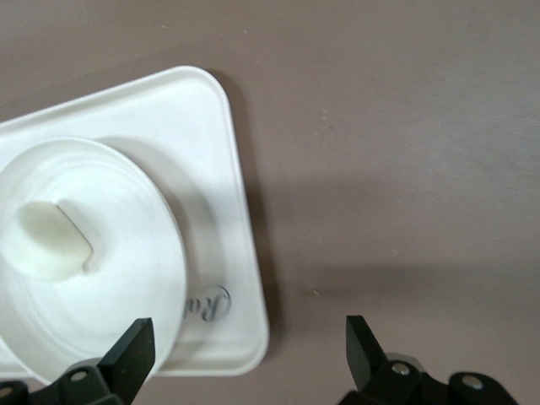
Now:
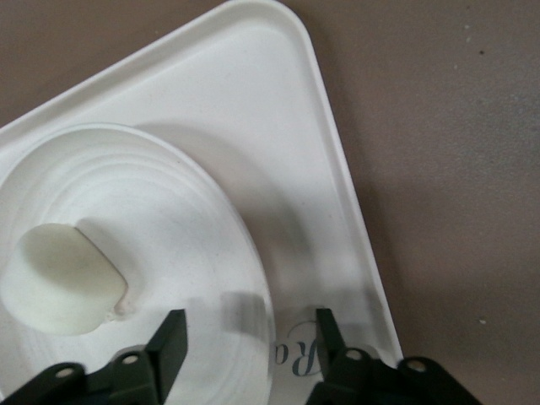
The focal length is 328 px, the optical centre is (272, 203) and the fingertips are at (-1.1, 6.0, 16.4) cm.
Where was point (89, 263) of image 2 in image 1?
[66, 233]
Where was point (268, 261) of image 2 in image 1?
[191, 240]
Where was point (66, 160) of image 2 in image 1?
[53, 156]
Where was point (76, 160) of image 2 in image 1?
[61, 157]
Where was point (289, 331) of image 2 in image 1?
[202, 290]
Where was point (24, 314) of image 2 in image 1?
[18, 264]
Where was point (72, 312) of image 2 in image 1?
[51, 266]
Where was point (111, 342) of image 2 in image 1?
[77, 292]
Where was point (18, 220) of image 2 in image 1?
[12, 195]
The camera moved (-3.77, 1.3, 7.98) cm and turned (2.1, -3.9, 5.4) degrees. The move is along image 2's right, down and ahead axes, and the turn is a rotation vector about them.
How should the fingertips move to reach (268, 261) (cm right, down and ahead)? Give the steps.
Same point in image 1: (191, 240)
Lens distortion: small
With the camera's turn undone = (191, 240) rotated by (-2.1, 3.9, -5.4) degrees = (218, 258)
Parallax in x = 218 - 268 = -50 px
Pixels from centre = 218 - 272 = -54 px
Depth = (focal length * move right - pixels from centre * move ahead) / parallax = (328 * (-3.77) - (-54) * 7.98) / (-50) = (-1236.56 - (-430.92)) / (-50) = -805.64 / (-50) = 16.1 cm
Right of the camera = (x - centre x) * depth / focal length = (268 - 272) * 16.1 / 328 = -0.2 cm
Down from the camera = (y - centre y) * depth / focal length = (261 - 203) * 16.1 / 328 = 2.8 cm
Offset = (right, down, depth) - fingertips = (-0.2, 2.8, 16.1) - (-1.1, 6.0, 16.4) = (0.9, -3.2, -0.3) cm
Is that point where the fingertips would close? no
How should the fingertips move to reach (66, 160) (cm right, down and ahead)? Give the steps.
Same point in image 1: (53, 156)
Lens distortion: small
With the camera's turn undone = (53, 156) rotated by (-2.1, 3.9, -5.4) degrees = (82, 189)
Parallax in y = 189 - 160 = 29 px
Pixels from centre = 189 - 203 = -14 px
Depth = (focal length * move down - pixels from centre * move ahead) / parallax = (328 * 1.3 - (-14) * 7.98) / 29 = (426.4 - (-111.72)) / 29 = 538.12 / 29 = 18.6 cm
Right of the camera = (x - centre x) * depth / focal length = (66 - 272) * 18.6 / 328 = -11.7 cm
Down from the camera = (y - centre y) * depth / focal length = (160 - 203) * 18.6 / 328 = -2.4 cm
Offset = (right, down, depth) - fingertips = (-11.7, -2.4, 18.6) - (-1.1, 6.0, 16.4) = (-10.6, -8.4, 2.2) cm
Is that point where the fingertips would close? no
